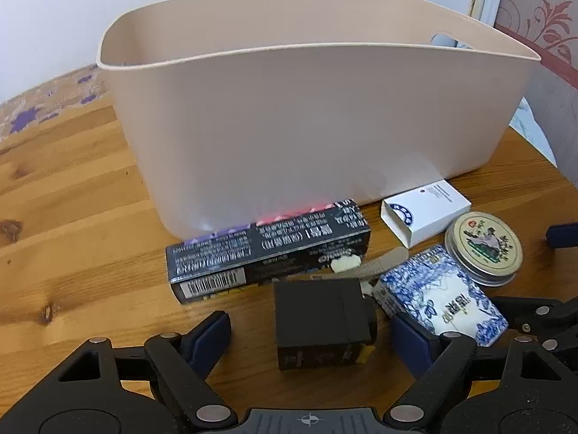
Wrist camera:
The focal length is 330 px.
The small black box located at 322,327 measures 3.8 cm across.
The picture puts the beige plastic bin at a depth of 11.9 cm.
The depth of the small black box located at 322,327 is 13.0 cm.
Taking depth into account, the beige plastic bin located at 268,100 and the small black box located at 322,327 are 9.3 cm apart.
